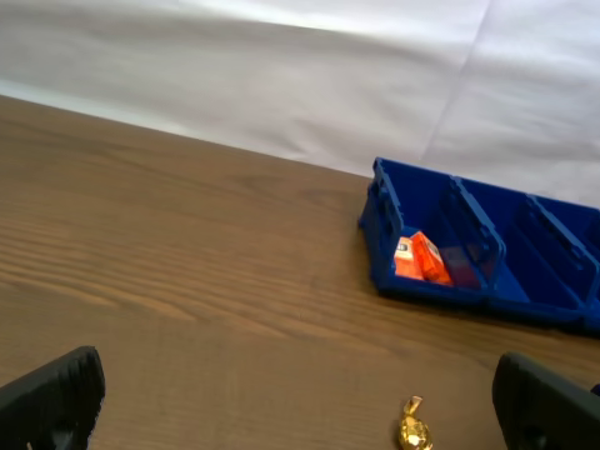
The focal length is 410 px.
- left/right + up/down from the gripper axis to the gold candy
A rough figure will do. Say it as you would aloud.
- three inches right, then seven inches down
- What's the camera depth reading for the gold candy? A rough figure will do. Say it as you would aloud.
- ten inches
